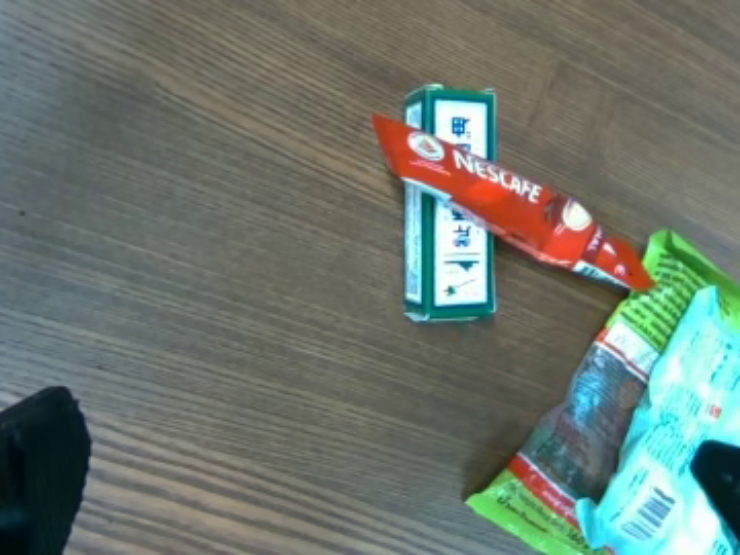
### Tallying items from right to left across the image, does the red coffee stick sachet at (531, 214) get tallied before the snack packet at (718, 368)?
No

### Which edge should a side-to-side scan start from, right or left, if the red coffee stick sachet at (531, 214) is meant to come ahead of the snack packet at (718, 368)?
Left

